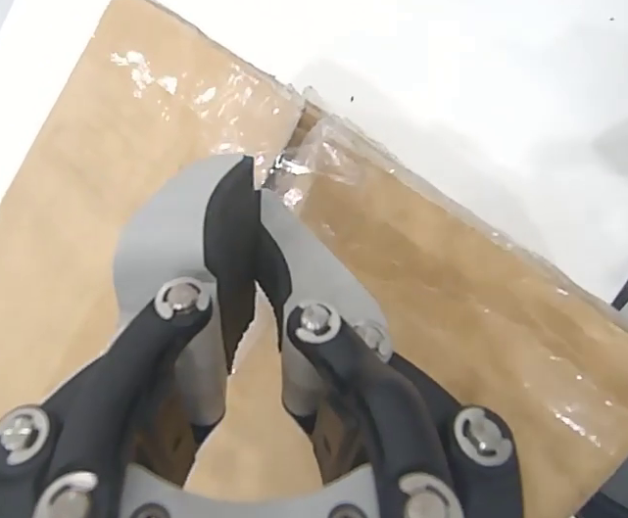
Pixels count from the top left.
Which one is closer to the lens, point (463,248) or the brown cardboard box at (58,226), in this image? point (463,248)
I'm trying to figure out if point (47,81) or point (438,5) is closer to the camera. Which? point (438,5)
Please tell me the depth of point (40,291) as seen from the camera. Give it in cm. 20.2 cm
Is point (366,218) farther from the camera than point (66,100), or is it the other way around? point (66,100)
